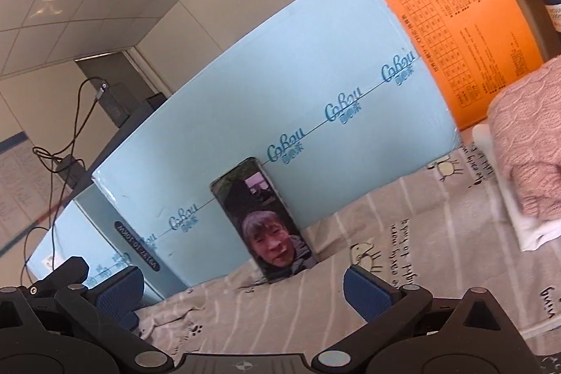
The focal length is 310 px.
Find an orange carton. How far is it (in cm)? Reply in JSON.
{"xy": [456, 8], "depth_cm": 29.2}
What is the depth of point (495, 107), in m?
0.205
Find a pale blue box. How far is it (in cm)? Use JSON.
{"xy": [252, 104], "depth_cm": 36.9}
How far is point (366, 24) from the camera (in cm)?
31.2
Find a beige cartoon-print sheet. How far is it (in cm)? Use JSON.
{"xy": [398, 250], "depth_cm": 27.1}
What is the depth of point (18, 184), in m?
2.087
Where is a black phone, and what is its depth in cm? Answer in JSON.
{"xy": [267, 221], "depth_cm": 38.8}
